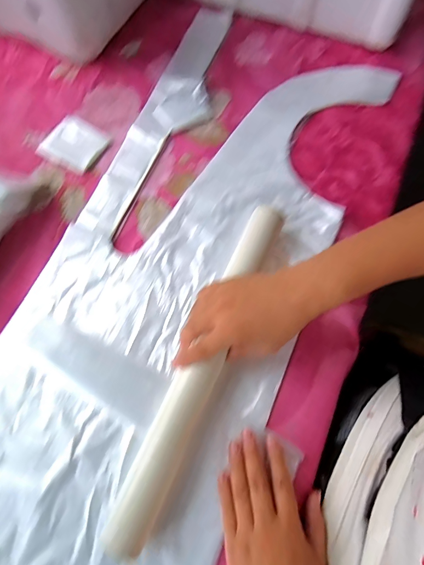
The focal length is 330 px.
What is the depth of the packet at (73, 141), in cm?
46.1
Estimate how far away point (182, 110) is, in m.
0.466
